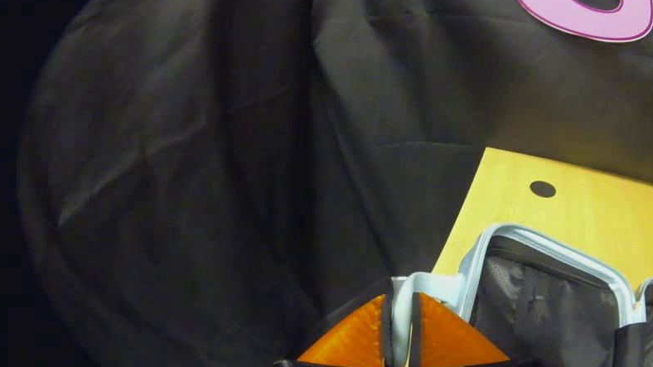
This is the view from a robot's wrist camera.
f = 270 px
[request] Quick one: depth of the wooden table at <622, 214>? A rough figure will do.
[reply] The z-distance from the camera to the wooden table at <622, 214> is 24cm.
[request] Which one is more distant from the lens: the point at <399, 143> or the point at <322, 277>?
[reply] In terms of distance to the camera, between the point at <399, 143> and the point at <322, 277> the larger belongs to the point at <322, 277>.
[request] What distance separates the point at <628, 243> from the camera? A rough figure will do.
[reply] The point at <628, 243> is at a depth of 20cm.
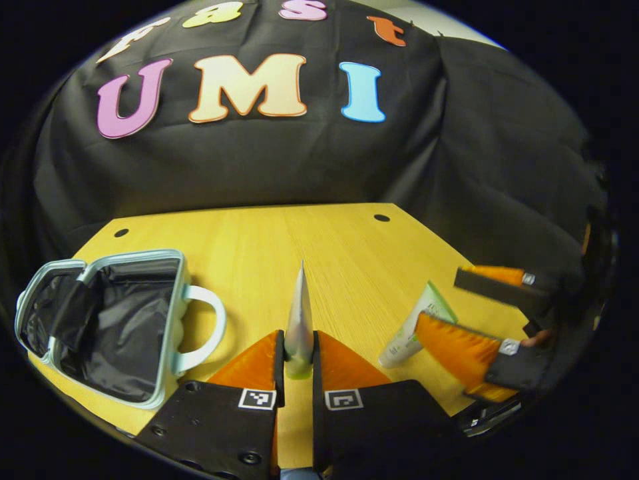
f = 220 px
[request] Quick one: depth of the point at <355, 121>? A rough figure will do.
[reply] The z-distance from the camera to the point at <355, 121> is 59cm.
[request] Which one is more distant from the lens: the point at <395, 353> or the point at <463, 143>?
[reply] In terms of distance to the camera, between the point at <395, 353> and the point at <463, 143> the larger belongs to the point at <463, 143>.
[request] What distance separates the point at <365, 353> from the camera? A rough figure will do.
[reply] The point at <365, 353> is at a depth of 26cm.
